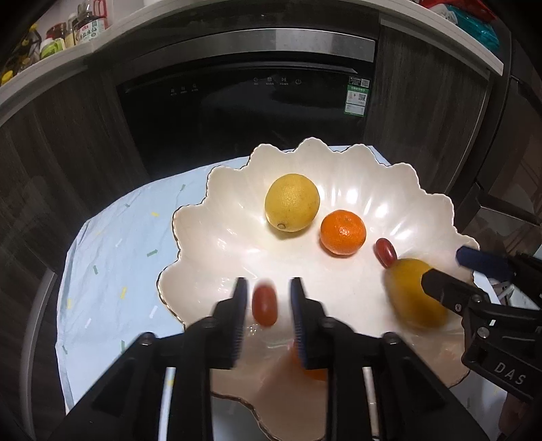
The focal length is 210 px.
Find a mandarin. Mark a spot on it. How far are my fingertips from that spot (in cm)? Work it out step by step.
Where the fingertips would meet: at (267, 285), depth ≈ 13.1 cm
Mandarin: at (342, 232), depth ≈ 18.0 cm
Forward = object depth − fingertip depth = 18.0 − 13.1 = 4.9 cm
Right of the fingertips ≈ 6.8 cm
Down from the fingertips ≈ -3.4 cm
Distance = √(forward² + right² + down²) = √(4.9² + 6.8² + (-3.4)²) = 9.0 cm
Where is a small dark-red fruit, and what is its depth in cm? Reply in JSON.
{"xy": [385, 251], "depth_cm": 18.3}
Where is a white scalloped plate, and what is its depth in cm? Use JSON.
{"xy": [209, 238], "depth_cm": 17.7}
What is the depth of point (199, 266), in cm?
15.9
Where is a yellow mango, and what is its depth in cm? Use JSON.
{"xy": [417, 294], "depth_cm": 13.0}
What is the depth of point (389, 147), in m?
0.391
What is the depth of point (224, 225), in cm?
19.2
